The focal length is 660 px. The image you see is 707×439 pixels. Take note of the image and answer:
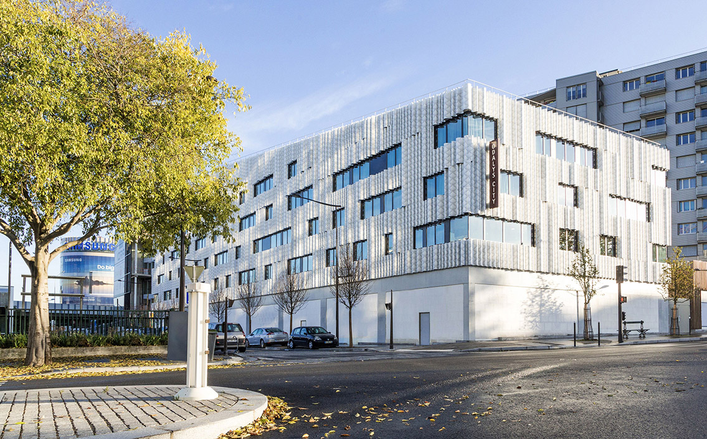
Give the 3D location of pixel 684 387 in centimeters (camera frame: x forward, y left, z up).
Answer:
(1022, -513, -261)

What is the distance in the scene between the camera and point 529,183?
41.5 m

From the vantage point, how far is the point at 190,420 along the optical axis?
726 cm

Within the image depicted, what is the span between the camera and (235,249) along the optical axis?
6944cm

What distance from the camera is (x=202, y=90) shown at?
21.1 metres

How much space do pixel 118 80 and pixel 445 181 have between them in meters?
24.7

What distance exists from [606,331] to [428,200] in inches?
641

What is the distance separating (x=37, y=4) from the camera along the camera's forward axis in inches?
696

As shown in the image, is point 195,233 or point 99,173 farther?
point 195,233

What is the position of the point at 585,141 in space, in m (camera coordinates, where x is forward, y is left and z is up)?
(45.81, -16.16, 5.42)

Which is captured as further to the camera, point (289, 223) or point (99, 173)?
point (289, 223)

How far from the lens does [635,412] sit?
26.2 feet

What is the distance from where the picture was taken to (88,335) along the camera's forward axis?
25.2 metres

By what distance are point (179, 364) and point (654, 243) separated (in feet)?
133

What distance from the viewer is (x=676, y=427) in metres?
7.00

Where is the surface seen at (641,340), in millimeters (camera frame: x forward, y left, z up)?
(35406, -15506, -6531)

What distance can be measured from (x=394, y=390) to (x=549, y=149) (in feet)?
118

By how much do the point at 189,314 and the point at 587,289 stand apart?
3464 centimetres

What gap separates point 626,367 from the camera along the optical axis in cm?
1398

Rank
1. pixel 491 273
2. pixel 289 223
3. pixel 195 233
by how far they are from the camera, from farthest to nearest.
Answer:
1. pixel 289 223
2. pixel 491 273
3. pixel 195 233

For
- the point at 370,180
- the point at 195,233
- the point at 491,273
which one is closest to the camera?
the point at 195,233

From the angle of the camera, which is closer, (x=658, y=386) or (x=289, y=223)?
(x=658, y=386)

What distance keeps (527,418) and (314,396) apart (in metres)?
3.72
